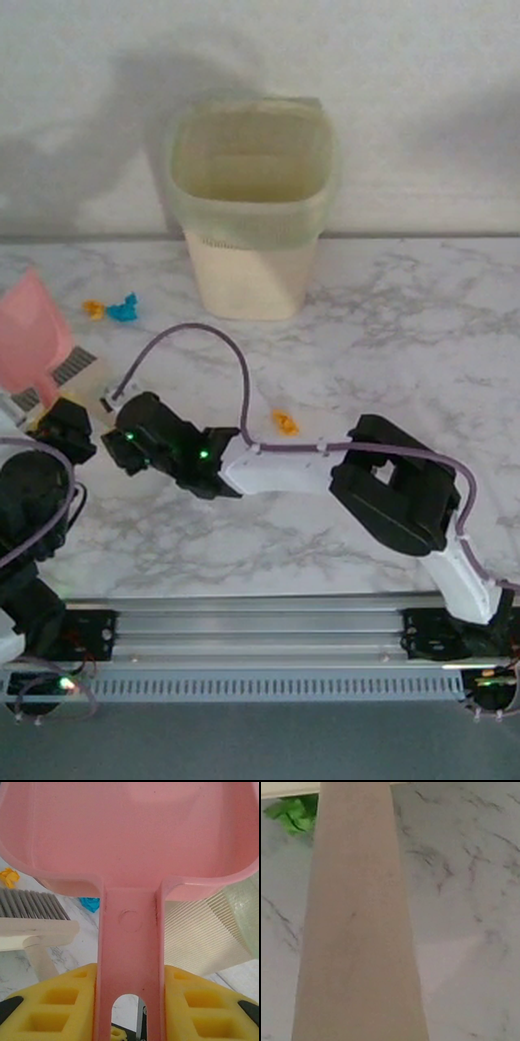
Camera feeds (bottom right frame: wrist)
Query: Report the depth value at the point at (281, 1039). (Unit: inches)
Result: That's 7.3in.
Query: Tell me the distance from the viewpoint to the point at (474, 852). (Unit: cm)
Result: It's 21.4cm away.
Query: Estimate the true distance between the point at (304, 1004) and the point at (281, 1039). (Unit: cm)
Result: About 10.9cm.
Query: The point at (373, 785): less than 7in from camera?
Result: yes
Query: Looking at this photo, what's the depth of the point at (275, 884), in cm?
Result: 21.7cm.
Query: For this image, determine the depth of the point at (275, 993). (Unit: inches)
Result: Somewhere near 7.6in.
